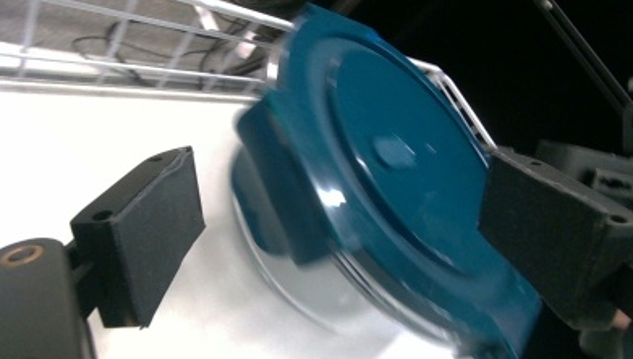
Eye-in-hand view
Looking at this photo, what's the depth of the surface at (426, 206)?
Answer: 0.125 meters
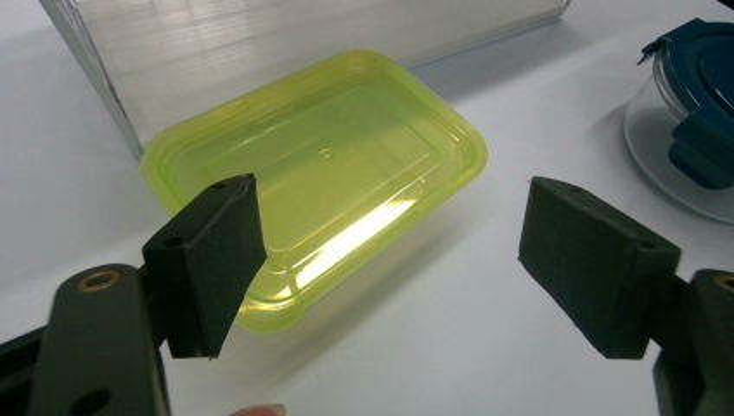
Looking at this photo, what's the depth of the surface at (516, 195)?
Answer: 0.249 meters
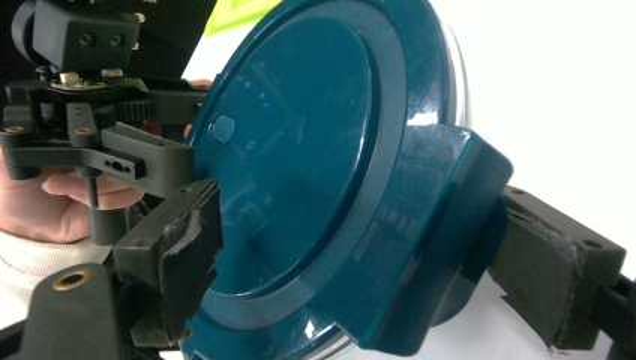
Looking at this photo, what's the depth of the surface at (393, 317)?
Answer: 0.070 meters
